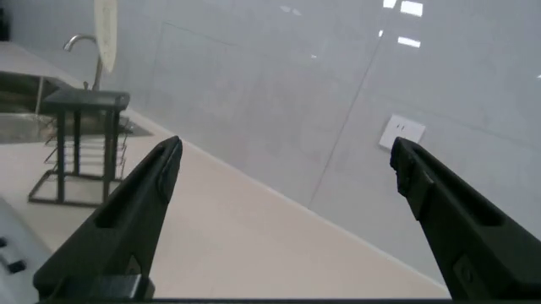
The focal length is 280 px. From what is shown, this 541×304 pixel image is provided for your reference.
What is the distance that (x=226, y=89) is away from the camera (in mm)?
881

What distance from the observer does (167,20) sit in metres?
0.973

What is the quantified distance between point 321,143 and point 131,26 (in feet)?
2.958

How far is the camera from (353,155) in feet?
2.280

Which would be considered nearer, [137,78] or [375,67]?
[375,67]

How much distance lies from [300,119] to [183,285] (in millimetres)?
493

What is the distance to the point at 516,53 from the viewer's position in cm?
49.6

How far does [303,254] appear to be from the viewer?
0.566 m

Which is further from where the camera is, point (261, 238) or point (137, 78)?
point (137, 78)

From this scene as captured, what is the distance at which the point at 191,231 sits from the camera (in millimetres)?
537

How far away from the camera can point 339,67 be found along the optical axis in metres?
0.674

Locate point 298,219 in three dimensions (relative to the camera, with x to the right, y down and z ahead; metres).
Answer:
(0.076, 0.164, 0.667)

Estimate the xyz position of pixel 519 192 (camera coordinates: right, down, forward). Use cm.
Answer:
(49.0, 8.1, 52.9)

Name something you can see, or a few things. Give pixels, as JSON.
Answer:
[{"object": "tap", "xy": [79, 37]}, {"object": "knife", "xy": [104, 29]}, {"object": "rack", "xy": [80, 143]}]

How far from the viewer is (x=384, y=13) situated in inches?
23.63

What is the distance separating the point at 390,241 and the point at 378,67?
0.421m

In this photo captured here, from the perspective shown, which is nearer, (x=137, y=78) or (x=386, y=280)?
(x=386, y=280)

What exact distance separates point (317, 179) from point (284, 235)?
0.713ft
